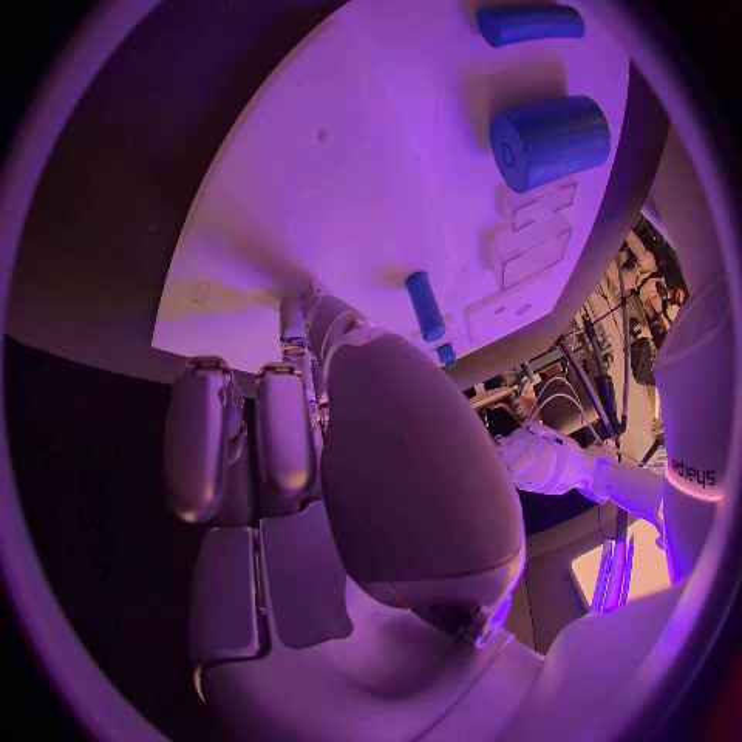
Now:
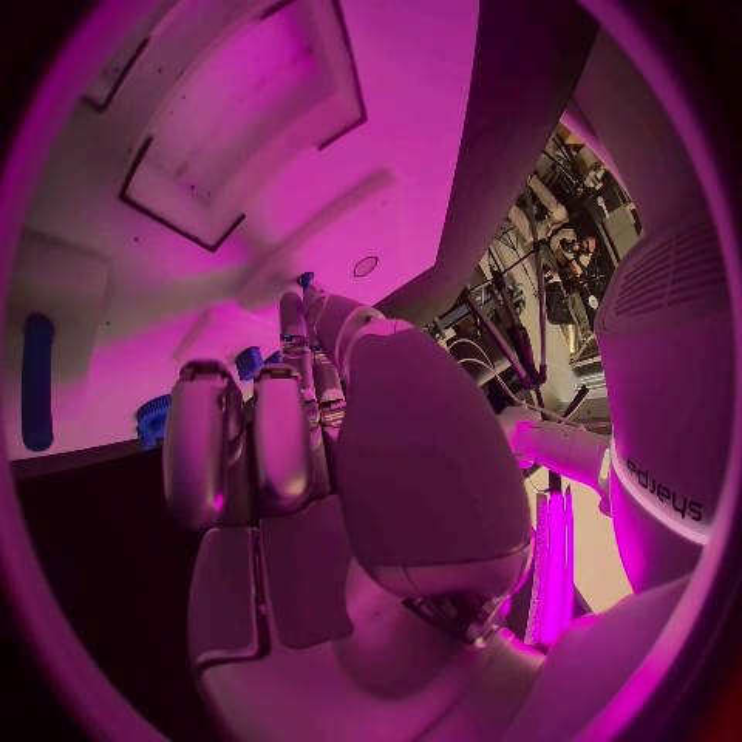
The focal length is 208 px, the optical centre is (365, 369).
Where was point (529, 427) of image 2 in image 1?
[607, 464]
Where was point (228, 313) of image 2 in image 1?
[458, 318]
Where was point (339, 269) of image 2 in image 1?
[511, 309]
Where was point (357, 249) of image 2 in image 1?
[523, 300]
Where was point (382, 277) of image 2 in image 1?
[523, 318]
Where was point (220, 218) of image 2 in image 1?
[510, 281]
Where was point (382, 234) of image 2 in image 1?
[535, 293]
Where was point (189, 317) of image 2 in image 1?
[443, 314]
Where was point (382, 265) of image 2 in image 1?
[527, 310]
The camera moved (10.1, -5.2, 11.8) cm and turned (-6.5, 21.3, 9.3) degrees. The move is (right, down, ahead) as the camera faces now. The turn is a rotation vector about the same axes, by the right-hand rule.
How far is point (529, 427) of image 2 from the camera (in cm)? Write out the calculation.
Match in image 1: (607, 464)
Lens distortion: too large to triangulate
Estimated depth ≈ 39.9 cm
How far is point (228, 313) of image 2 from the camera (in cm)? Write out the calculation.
Match in image 1: (458, 318)
Lens distortion: too large to triangulate
Estimated depth ≈ 11.9 cm
